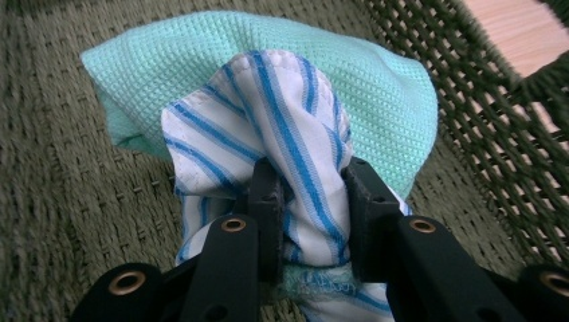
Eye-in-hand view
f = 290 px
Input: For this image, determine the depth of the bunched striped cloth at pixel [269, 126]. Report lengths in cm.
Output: 8.5
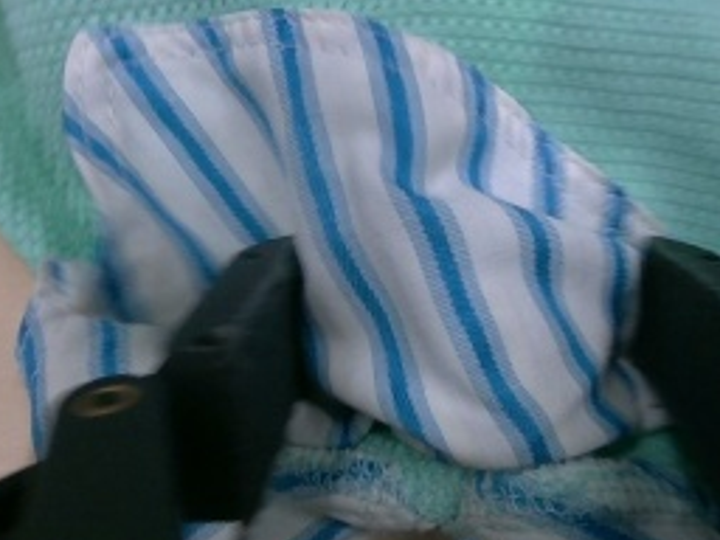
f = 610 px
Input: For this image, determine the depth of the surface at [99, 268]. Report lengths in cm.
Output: 9.8
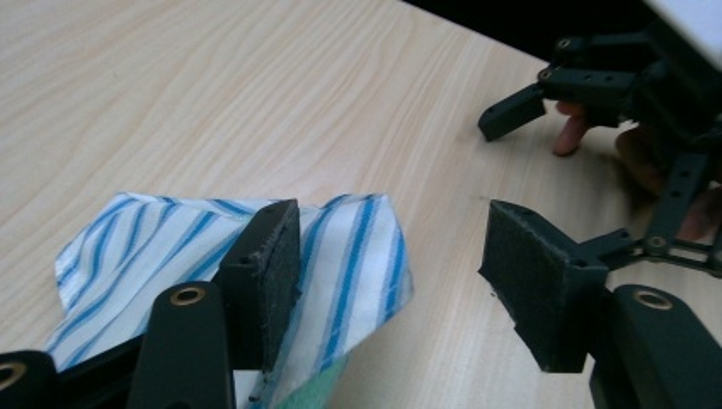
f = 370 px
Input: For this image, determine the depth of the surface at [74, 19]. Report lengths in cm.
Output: 24.7
